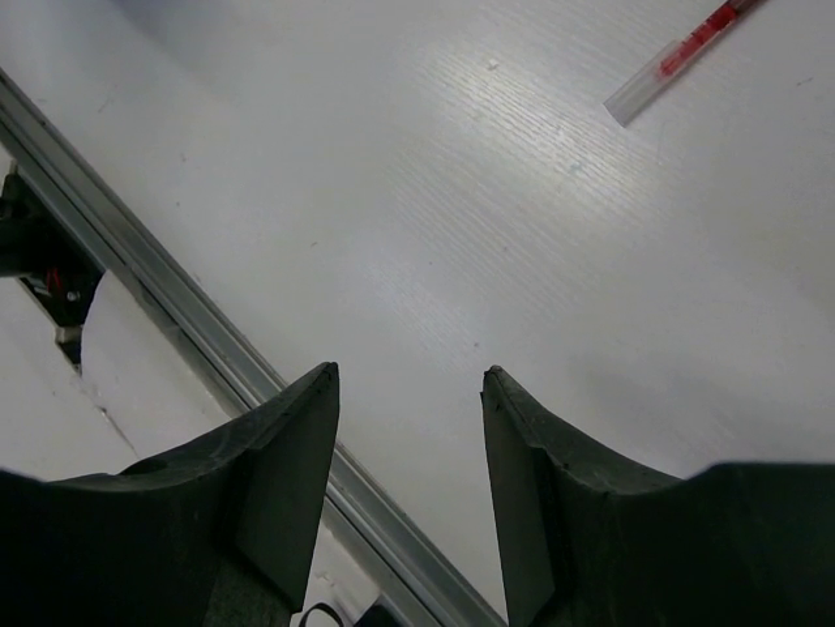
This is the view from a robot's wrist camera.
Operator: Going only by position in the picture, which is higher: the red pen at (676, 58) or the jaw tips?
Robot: The red pen at (676, 58).
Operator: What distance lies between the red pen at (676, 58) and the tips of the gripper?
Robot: Around 21.7 cm.
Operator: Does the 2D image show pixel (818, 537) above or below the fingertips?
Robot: Below.
